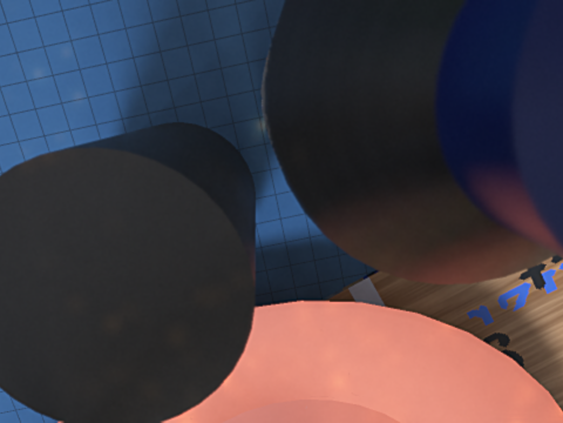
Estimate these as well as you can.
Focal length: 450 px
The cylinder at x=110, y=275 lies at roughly 0.07 meters from the camera.
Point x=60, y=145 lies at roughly 0.15 meters from the camera.
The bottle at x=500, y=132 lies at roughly 0.03 meters from the camera.
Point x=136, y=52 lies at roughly 0.14 meters from the camera.
